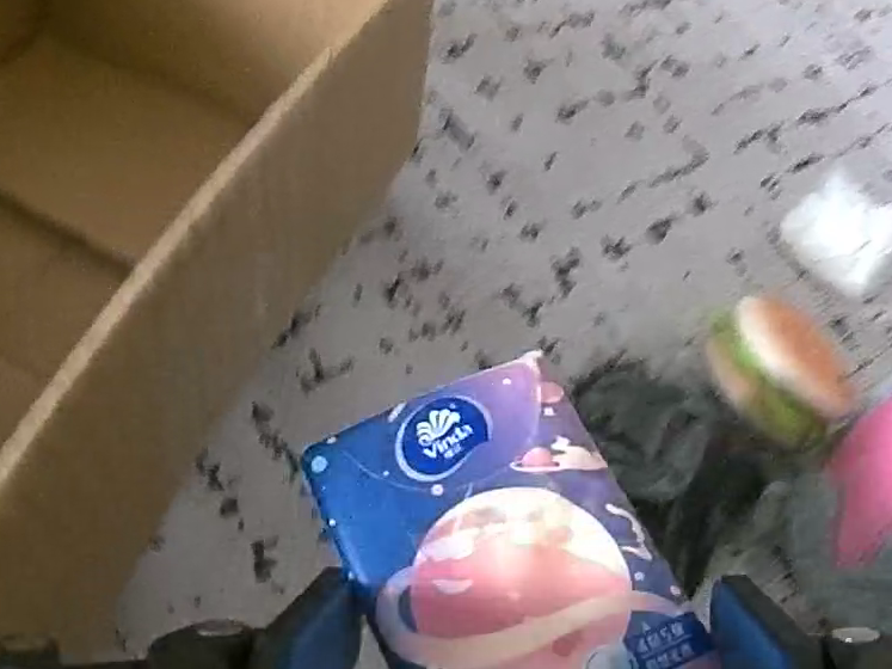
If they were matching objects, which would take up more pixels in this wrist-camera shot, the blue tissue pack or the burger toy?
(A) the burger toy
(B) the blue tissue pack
(B)
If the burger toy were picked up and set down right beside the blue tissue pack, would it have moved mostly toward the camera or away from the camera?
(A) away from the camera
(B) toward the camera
(B)
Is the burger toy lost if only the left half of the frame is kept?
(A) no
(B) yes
(B)
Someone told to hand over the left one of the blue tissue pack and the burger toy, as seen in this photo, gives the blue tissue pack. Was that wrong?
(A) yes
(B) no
(B)
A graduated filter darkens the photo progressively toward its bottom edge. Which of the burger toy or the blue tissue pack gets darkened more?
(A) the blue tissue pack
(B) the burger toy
(A)
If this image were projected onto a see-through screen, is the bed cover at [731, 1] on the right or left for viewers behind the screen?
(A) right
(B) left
(B)
